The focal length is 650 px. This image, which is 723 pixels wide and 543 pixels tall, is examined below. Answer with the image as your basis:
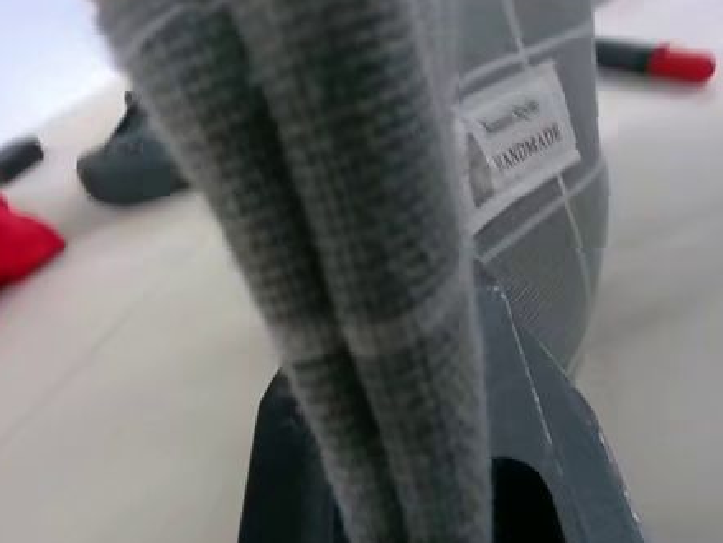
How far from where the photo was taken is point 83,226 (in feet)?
1.48

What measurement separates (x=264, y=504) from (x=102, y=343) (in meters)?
0.28

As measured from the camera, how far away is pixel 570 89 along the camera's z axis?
0.459 feet

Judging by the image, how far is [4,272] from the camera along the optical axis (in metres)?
0.38

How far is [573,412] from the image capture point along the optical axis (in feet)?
0.21

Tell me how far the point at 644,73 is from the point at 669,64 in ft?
0.06

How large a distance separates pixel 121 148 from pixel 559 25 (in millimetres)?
355

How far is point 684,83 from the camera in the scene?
0.39 meters

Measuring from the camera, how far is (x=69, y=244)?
0.43m

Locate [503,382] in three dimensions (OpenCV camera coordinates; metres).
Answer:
(0.014, 0.011, 0.067)

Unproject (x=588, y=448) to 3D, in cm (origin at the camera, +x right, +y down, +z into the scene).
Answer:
(2.1, 1.7, 6.2)

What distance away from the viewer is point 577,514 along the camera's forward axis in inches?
2.28

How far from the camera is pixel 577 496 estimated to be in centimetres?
5.9

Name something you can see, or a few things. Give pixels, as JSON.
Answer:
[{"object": "bunched fabric", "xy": [321, 206]}]
